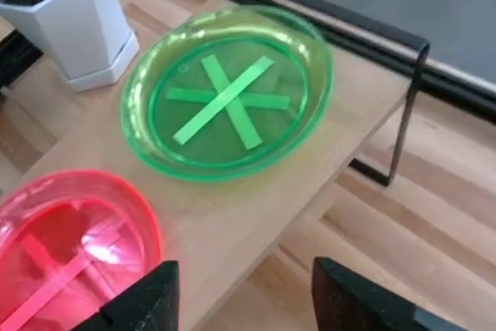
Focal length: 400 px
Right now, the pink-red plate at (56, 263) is 20.7 centimetres from the gripper tips.
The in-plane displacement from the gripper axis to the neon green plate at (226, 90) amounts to 0.2 centimetres right and 3.3 centimetres up.
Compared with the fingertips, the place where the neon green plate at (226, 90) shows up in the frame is higher.
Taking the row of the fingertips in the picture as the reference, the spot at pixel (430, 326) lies below it.
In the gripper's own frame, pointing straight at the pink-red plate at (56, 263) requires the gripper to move down.
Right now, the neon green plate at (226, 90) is 22.2 centimetres from the gripper tips.
